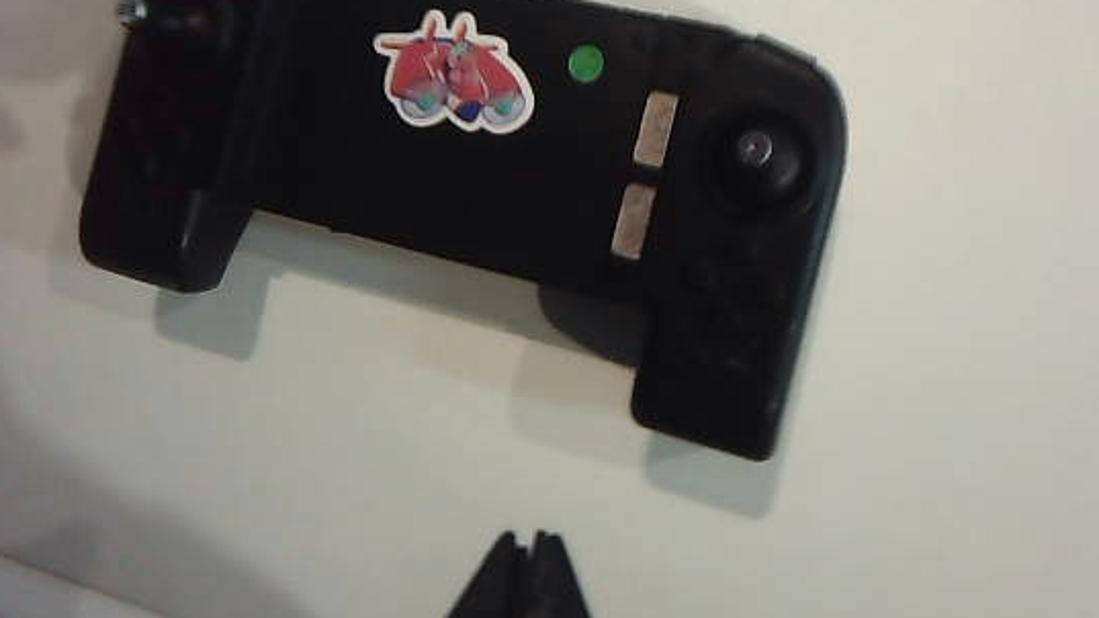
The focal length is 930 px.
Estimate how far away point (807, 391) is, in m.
0.270
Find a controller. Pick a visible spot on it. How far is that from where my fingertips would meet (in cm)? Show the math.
Where the fingertips would meet: pixel (534, 576), depth ~ 9.6 cm
Controller: pixel (612, 154), depth ~ 25.1 cm
Ahead = object depth - fingertip depth = 25.1 - 9.6 = 15.5 cm
Right of the fingertips ~ 0.7 cm
Down from the fingertips ~ -5.3 cm
Total distance = sqrt(ahead**2 + right**2 + down**2) = sqrt(15.5**2 + 0.7**2 + (-5.3)**2) = 16.4 cm
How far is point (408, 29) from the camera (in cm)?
26.5
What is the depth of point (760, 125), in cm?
23.1
